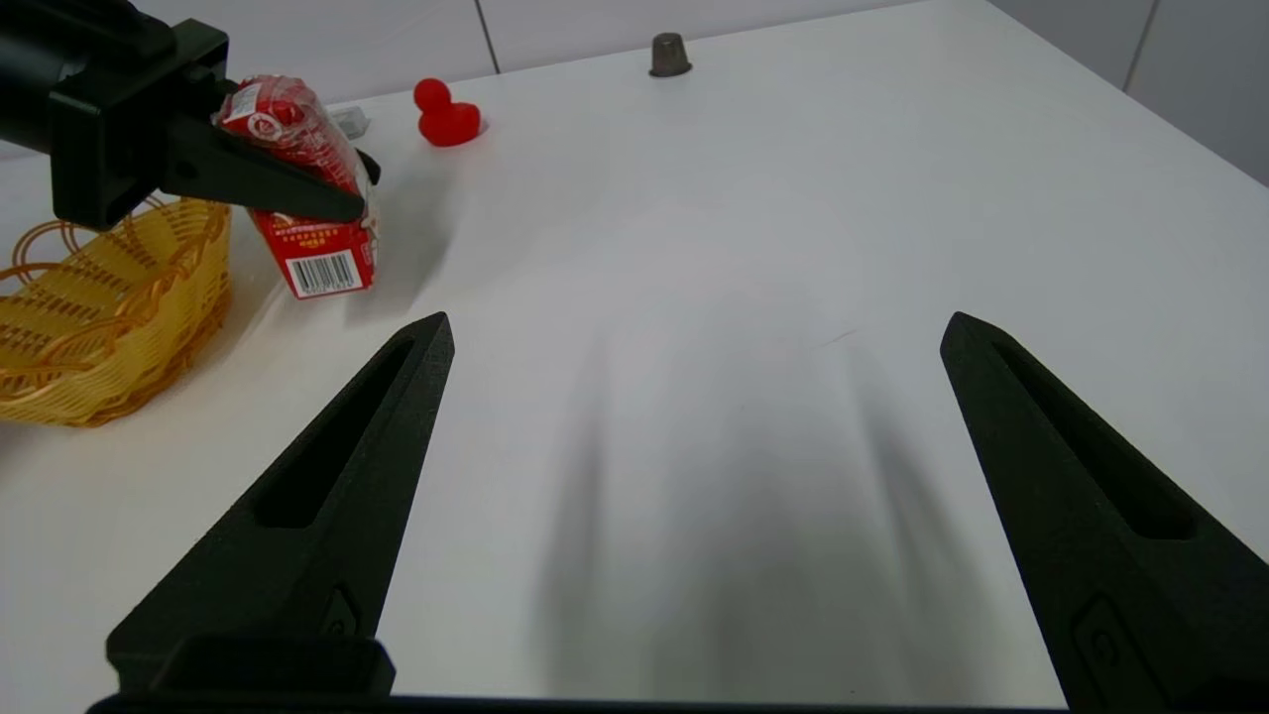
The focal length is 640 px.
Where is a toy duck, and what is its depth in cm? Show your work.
Location: (445, 114)
Endpoints: (443, 81), (454, 145)
Size in pixels = √((454 - 443)² + (145 - 81)²) = 65 px
Real size ≈ 4.9 cm
Distance from the camera = focal length · real size / size in pixels = 640 · 4.9 / 65 = 48.2 cm
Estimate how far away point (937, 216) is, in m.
0.34
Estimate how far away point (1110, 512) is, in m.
0.08
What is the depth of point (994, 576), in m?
0.21
